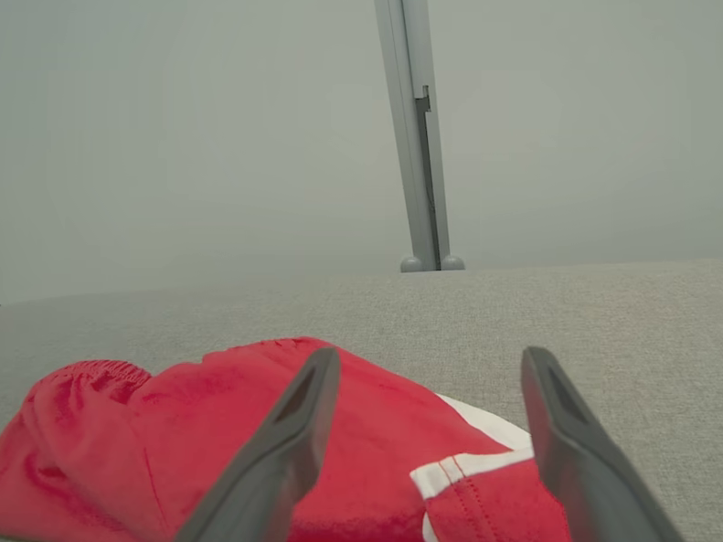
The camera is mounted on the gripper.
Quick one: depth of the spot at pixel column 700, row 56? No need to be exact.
55 centimeters
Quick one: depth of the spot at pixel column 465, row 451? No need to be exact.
17 centimeters
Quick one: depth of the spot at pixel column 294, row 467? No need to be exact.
8 centimeters
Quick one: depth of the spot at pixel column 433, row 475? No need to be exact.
15 centimeters
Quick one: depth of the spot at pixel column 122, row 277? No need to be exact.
98 centimeters
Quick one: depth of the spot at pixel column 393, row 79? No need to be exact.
68 centimeters
